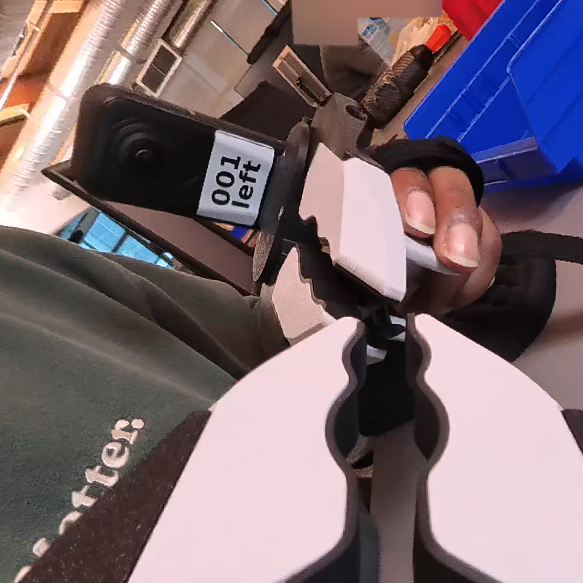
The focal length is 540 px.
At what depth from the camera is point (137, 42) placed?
564.8cm

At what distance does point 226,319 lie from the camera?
44.0cm

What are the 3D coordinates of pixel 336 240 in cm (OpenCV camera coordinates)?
(1.5, -1.3, 15.7)

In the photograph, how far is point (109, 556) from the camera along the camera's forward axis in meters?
0.07

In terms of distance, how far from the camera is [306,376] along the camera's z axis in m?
0.10

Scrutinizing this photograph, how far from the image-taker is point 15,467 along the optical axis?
0.24 m

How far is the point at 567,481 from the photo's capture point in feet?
0.23

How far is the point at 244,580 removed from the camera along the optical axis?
65mm

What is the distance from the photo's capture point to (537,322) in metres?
0.29

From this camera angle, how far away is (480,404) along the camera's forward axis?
0.09 meters
